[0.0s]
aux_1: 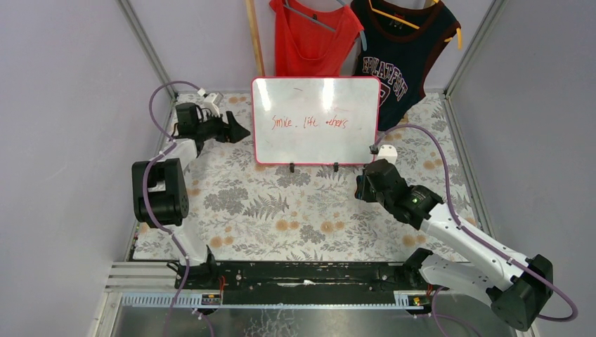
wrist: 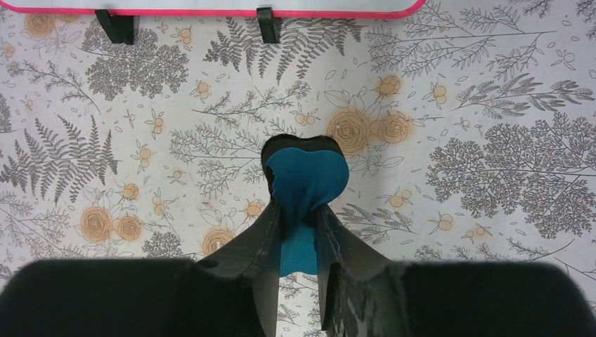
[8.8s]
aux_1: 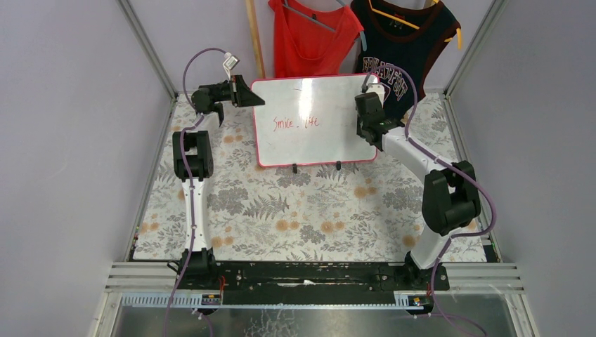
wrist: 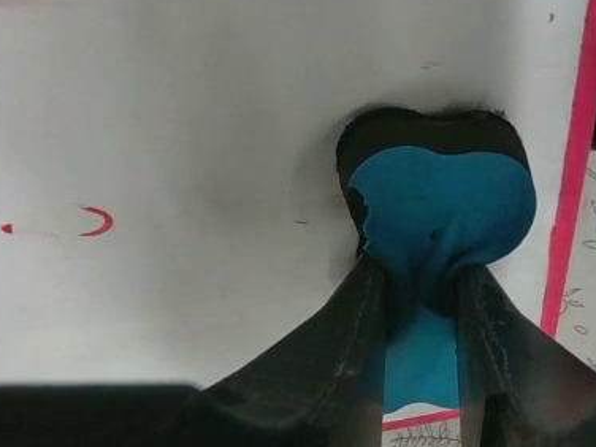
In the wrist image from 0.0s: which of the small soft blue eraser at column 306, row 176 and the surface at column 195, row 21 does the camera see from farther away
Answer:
surface at column 195, row 21
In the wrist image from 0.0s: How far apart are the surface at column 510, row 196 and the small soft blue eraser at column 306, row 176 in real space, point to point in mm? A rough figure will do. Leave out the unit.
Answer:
230
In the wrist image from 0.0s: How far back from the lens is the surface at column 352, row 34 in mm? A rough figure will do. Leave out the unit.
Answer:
286
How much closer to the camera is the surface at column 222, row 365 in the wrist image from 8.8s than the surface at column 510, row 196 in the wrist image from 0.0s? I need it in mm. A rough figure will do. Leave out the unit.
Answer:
75
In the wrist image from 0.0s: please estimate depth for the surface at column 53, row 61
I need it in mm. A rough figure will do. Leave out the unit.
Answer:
339
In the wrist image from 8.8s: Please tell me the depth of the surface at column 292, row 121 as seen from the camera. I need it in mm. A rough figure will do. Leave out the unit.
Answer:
137
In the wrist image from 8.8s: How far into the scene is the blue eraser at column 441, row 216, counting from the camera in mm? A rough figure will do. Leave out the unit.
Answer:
125
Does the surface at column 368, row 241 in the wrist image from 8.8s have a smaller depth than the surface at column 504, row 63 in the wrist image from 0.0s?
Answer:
Yes
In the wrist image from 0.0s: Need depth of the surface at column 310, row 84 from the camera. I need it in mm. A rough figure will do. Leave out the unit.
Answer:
294
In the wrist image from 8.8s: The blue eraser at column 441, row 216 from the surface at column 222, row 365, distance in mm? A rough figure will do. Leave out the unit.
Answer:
90
